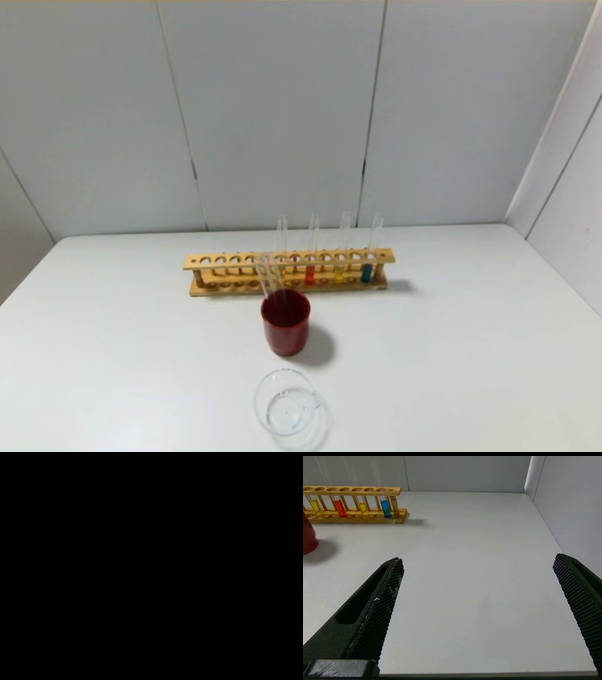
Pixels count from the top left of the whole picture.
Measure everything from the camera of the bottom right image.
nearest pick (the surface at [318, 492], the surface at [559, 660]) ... surface at [559, 660]
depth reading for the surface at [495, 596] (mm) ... 359
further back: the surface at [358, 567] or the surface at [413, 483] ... surface at [413, 483]
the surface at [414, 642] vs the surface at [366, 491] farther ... surface at [366, 491]
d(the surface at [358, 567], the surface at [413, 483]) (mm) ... 396
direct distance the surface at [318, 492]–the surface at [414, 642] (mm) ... 438
